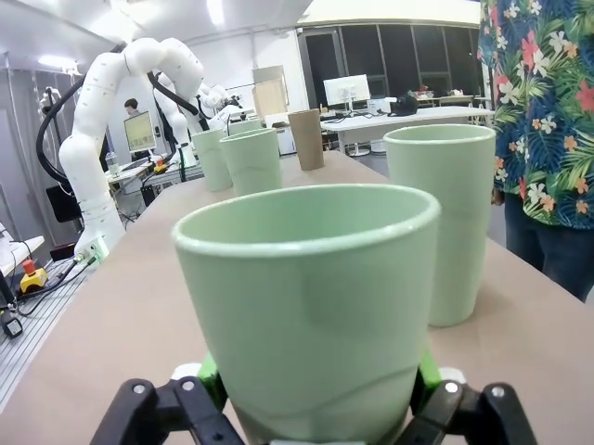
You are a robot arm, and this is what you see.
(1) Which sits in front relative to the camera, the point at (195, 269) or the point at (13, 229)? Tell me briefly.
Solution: Closer: the point at (195, 269)
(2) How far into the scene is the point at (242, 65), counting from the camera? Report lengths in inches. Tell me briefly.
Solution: 200.8 inches, roughly.
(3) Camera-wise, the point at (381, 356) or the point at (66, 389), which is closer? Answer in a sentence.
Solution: The nearer one is the point at (381, 356).
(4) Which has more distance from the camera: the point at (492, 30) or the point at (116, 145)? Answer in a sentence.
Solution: I think the point at (116, 145).
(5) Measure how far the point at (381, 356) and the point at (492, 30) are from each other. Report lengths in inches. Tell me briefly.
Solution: ~32.1 inches
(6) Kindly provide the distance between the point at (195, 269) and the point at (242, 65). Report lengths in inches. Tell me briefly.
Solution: Roughly 231.2 inches.
